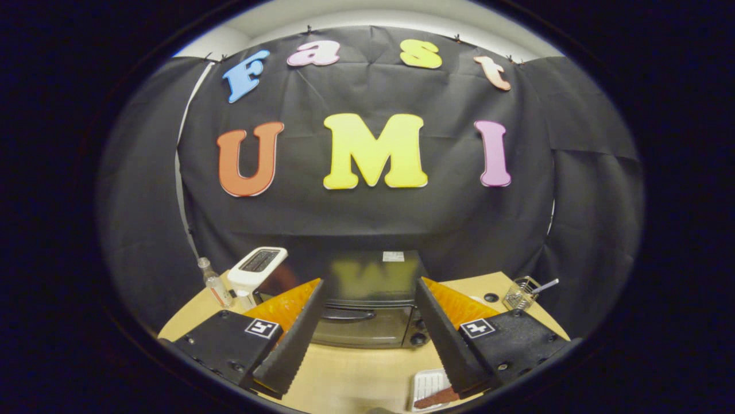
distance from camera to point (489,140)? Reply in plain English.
In camera coordinates, point (489,140) has a depth of 55.6 cm.
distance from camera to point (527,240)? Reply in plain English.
In camera coordinates, point (527,240) has a depth of 63.7 cm.
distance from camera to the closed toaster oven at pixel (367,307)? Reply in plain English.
In camera coordinates, the closed toaster oven at pixel (367,307) has a depth of 25.1 cm.
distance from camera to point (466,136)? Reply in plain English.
In camera coordinates, point (466,136) has a depth of 58.3 cm.
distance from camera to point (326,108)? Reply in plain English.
In camera coordinates, point (326,108) has a depth of 57.0 cm.
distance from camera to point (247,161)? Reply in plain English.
In camera coordinates, point (247,161) has a depth of 56.9 cm.
